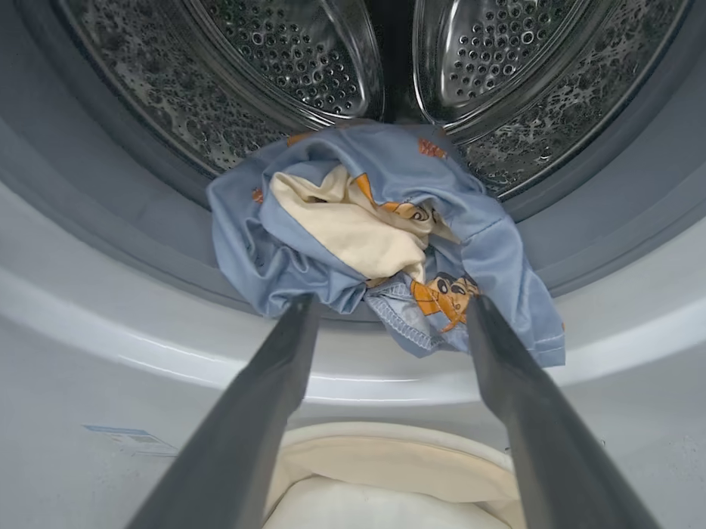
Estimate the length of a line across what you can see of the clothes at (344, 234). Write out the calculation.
Actual span ≈ 16.1 cm
Endpoints: (214, 223), (521, 249)
Apparent span = sqrt((521 - 214)^2 + (249 - 223)^2) = 308 px
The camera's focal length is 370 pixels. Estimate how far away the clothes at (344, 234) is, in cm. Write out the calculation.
Distance = focal length * actual span / apparent span = 370 * 16.1 / 308 = 19.3 cm
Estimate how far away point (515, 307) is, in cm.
18.9
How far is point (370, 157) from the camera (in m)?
0.194
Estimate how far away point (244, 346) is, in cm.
25.3
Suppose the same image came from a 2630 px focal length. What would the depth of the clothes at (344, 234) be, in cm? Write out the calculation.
Distance = focal length * actual span / apparent span = 2630 * 16.1 / 308 = 137.5 cm
